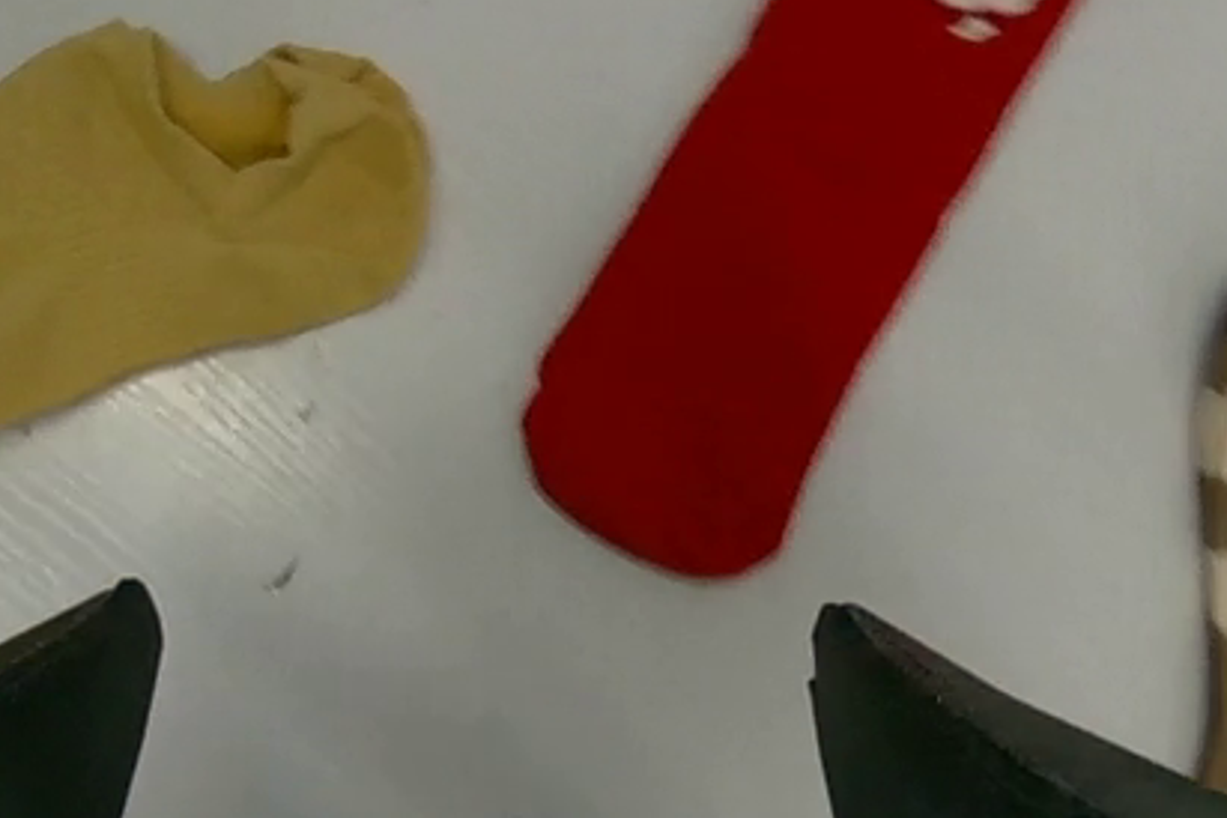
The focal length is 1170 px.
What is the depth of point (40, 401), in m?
0.266
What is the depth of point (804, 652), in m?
0.322
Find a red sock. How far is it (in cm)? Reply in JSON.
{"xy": [694, 380], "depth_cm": 30.9}
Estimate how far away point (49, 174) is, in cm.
26.6
